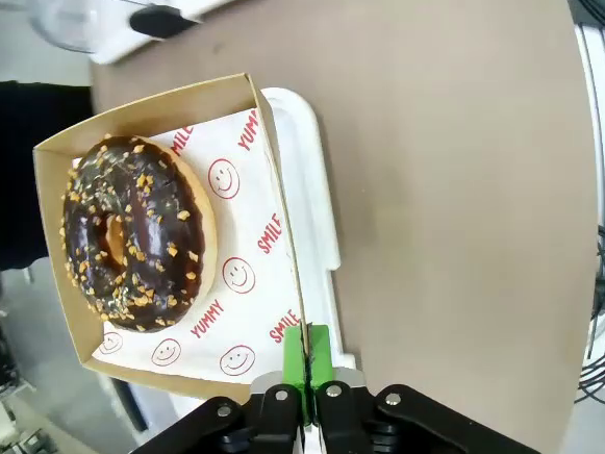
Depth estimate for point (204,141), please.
Roughly 0.172 m.
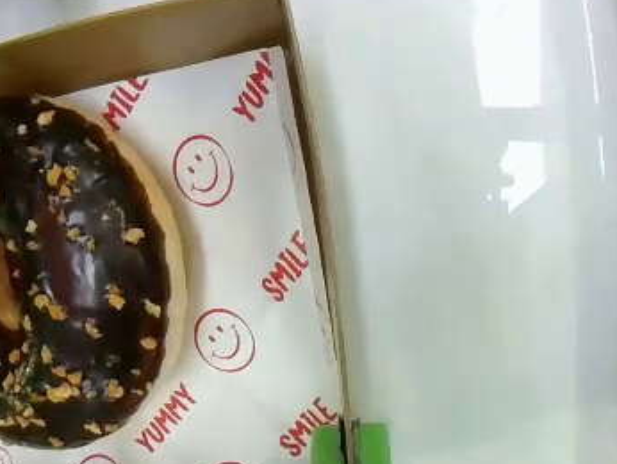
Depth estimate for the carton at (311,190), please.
Roughly 0.144 m.
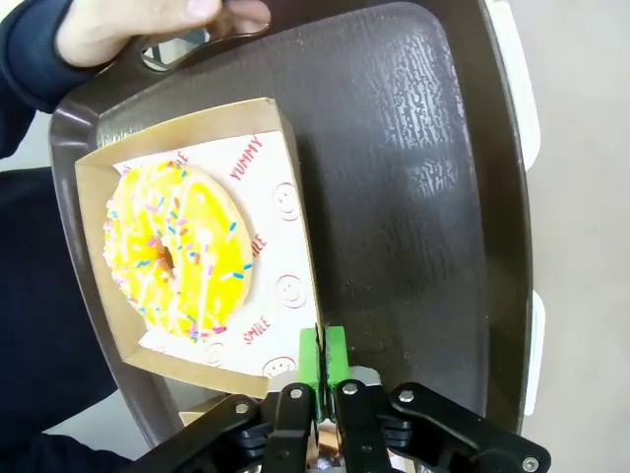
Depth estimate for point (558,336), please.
Roughly 0.340 m.
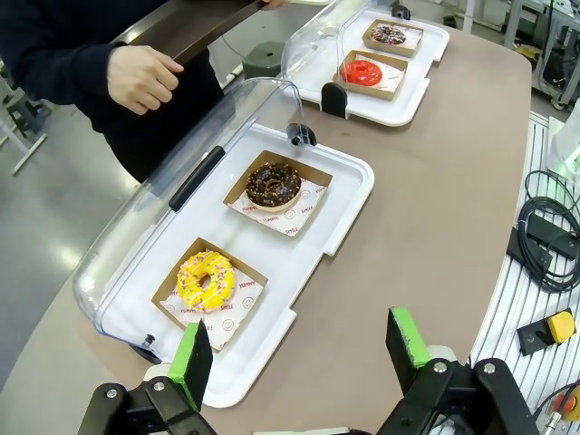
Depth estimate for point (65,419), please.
Roughly 1.189 m.
